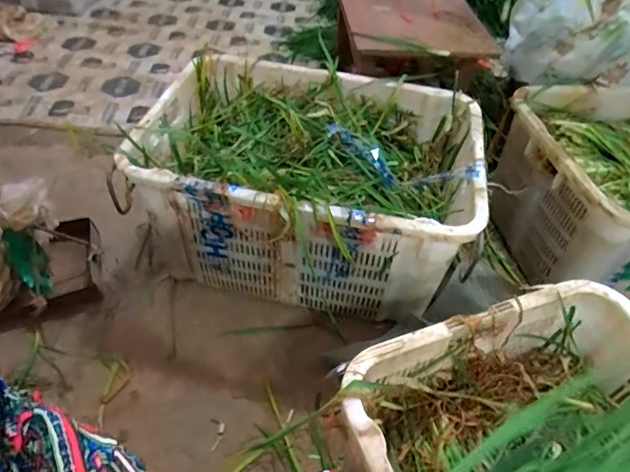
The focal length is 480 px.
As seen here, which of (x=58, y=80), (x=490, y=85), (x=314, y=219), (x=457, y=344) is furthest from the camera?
(x=58, y=80)

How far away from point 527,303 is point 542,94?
0.73 m

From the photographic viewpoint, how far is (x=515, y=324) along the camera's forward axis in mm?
715

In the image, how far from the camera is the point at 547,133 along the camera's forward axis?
42.50 inches

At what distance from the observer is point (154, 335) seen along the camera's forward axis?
1070 millimetres

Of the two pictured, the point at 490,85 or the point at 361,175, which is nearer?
the point at 361,175

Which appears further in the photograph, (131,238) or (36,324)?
(131,238)

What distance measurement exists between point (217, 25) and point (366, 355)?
224.3 centimetres

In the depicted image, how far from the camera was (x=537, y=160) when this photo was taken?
111.5cm

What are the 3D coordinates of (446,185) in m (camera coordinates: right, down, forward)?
(0.290, -0.113, 1.052)

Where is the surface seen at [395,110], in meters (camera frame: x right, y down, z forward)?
(0.199, -0.309, 1.170)

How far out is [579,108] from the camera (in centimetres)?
125.2

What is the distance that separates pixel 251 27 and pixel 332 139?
1.67 meters

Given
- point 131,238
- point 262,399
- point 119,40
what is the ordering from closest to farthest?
point 262,399 → point 131,238 → point 119,40

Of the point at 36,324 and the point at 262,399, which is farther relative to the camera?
the point at 36,324

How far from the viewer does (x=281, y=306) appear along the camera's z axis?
1106 millimetres

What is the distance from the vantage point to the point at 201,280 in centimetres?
113.3

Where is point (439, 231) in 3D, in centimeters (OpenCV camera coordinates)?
(21.1, -0.7, 80.5)

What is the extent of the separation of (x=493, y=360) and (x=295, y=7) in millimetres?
2452

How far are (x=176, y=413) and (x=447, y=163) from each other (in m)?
0.81

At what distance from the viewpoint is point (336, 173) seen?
993mm

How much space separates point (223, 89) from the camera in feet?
4.16

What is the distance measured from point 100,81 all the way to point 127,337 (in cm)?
130.9
